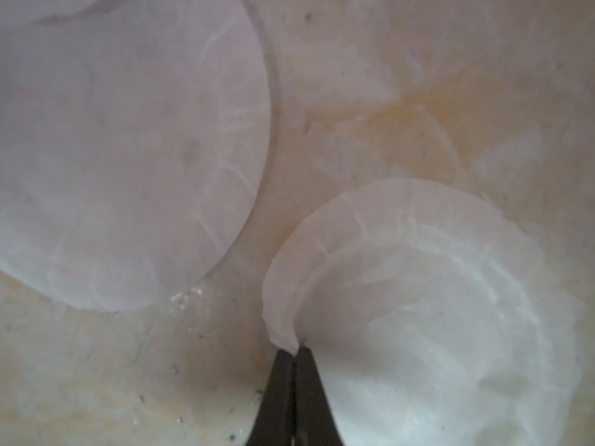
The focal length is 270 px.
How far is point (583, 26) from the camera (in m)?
0.087
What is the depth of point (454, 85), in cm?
8.9
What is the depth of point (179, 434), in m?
0.101
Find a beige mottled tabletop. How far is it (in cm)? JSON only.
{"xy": [25, 368], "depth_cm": 9.7}
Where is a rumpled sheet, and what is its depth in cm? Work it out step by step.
Position in the image: (444, 325)
Edges: (262, 315), (575, 315)
Size in the image = 575 − 262 = 313 px
True size ≈ 11.1 cm
Distance from the camera = focal length × true size / size in the image = 270 × 11.1 / 313 = 9.6 cm
